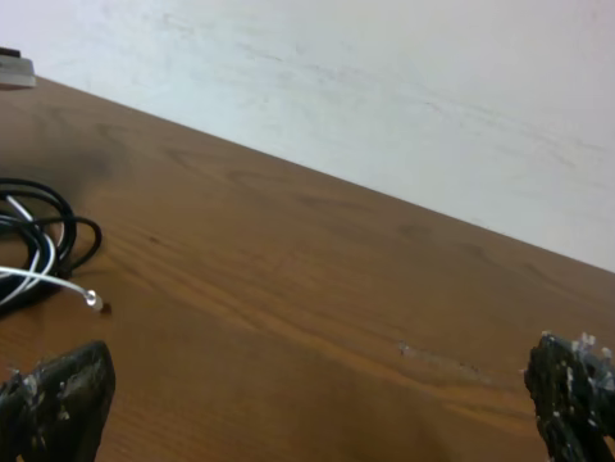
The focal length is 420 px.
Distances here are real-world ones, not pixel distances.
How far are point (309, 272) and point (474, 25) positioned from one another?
0.384 meters

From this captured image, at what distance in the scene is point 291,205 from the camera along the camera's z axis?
0.543 m

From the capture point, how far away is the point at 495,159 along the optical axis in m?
0.586

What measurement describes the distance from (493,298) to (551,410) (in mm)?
429

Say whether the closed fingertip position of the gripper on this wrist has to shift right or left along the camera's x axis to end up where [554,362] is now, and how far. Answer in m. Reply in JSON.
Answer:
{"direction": "right", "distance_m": 0.048}

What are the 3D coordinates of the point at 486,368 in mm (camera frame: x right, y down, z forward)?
(161, 124, 371)

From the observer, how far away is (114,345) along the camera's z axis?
29.9 centimetres

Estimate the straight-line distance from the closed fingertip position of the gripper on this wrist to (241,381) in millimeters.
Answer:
223

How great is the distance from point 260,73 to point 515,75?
0.355m

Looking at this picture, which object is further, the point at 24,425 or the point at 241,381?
the point at 241,381

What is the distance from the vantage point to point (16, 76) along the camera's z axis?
1.109ft

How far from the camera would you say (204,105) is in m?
0.670

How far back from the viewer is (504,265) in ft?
1.795

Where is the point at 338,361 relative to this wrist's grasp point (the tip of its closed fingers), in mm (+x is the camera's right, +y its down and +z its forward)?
(25, 71, 243)

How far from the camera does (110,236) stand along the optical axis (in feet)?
1.309

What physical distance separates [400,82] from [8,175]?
0.493 m

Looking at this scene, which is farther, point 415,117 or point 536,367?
point 415,117

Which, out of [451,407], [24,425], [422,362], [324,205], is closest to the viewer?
[24,425]

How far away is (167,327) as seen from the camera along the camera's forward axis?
324 millimetres

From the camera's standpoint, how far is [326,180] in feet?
2.094

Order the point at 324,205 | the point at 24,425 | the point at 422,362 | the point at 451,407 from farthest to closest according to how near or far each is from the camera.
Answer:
the point at 324,205 > the point at 422,362 > the point at 451,407 > the point at 24,425

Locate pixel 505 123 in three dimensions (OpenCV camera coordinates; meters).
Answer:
(0.271, -0.147, 0.562)

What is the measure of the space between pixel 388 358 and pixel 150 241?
25.0 cm

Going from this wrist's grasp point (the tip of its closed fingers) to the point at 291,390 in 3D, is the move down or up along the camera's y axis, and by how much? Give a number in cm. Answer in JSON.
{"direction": "down", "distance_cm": 8.2}

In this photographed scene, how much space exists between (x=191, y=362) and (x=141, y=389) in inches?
1.53

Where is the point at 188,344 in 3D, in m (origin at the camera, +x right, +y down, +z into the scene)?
(-0.090, 0.086, 0.316)

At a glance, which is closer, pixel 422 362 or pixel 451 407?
pixel 451 407
